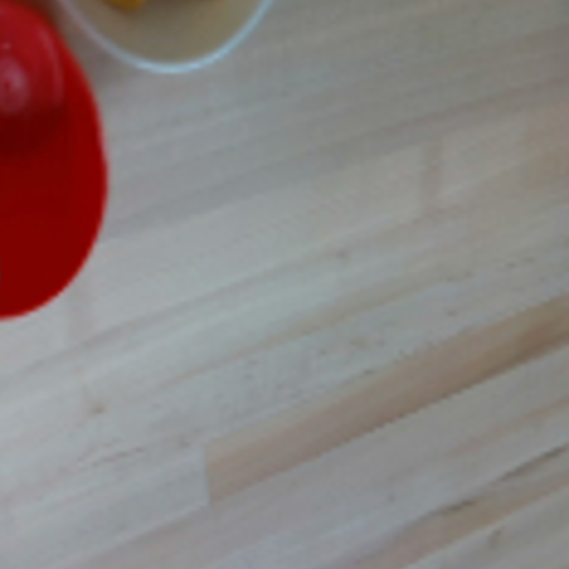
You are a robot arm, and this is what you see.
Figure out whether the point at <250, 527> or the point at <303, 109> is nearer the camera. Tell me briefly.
The point at <303, 109>, I think.
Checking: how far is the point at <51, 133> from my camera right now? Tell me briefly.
The depth is 27.9 centimetres.
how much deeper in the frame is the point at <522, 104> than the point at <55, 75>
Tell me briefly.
My estimate is 8.9 centimetres.
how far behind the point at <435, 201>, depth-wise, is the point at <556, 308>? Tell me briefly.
Roughly 6.4 centimetres farther from the camera.
